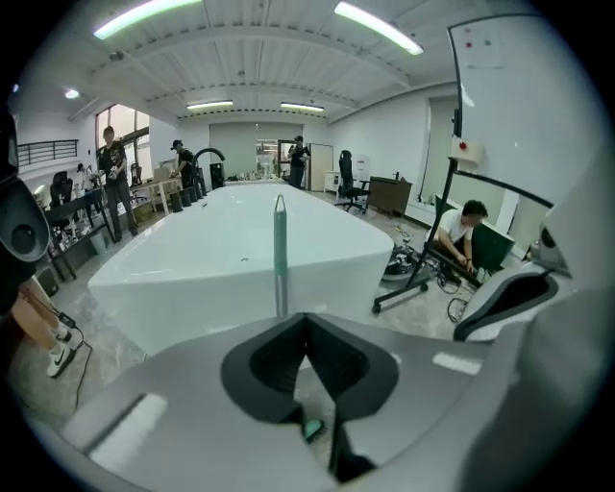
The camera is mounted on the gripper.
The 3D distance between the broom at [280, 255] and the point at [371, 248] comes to 0.20 m.
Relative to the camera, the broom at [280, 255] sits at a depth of 0.19 m.
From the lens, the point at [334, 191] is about 4.37 m away.
